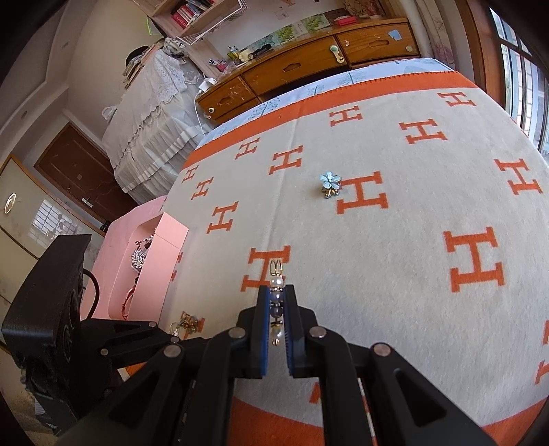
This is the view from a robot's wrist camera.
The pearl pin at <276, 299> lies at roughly 11.5 centimetres from the camera.
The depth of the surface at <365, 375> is 6.3 centimetres.
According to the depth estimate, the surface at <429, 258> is 11.6 centimetres from the camera.
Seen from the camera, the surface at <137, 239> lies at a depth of 33.5 centimetres.
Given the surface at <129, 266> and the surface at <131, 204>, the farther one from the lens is the surface at <131, 204>.
